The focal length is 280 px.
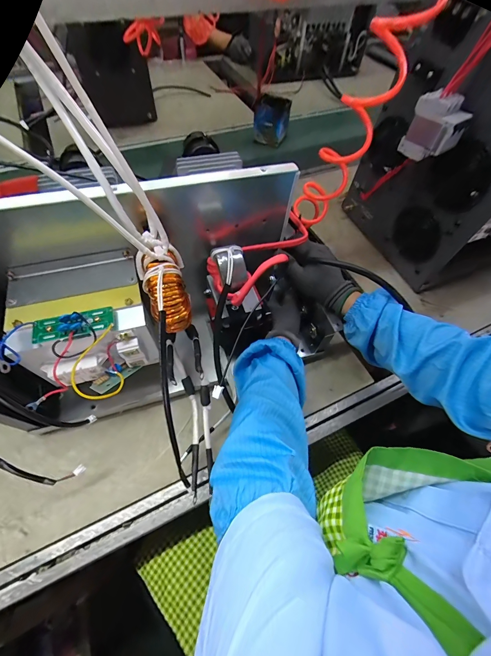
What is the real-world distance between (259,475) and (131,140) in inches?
43.46

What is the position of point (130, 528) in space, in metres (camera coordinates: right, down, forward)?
(-0.163, 0.282, 0.399)

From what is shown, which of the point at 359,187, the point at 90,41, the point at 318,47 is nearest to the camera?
the point at 359,187

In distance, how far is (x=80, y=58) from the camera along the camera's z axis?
819 mm

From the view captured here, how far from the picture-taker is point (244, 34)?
4.137ft

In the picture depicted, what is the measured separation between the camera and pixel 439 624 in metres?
0.130

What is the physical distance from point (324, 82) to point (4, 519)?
1.653 metres

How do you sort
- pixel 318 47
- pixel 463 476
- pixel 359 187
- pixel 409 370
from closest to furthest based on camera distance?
pixel 463 476 < pixel 409 370 < pixel 359 187 < pixel 318 47

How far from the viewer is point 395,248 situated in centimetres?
62.7

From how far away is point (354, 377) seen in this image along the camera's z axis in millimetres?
533

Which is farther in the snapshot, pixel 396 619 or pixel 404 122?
pixel 404 122

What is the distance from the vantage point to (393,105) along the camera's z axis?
491 millimetres

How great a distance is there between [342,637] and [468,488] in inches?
6.46

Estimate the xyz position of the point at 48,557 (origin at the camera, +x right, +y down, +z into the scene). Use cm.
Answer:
(-26.0, 30.3, 37.5)

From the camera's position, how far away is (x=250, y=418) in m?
0.326

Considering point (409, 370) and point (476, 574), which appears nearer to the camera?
point (476, 574)

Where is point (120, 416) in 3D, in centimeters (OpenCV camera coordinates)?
(-20.7, 14.7, 46.8)

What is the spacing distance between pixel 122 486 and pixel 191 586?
19.7 centimetres

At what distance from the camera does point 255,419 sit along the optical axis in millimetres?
324

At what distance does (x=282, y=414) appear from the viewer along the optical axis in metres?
0.349

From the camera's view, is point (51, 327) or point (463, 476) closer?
point (463, 476)

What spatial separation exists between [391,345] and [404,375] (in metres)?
0.045

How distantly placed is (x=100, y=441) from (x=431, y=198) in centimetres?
70.8
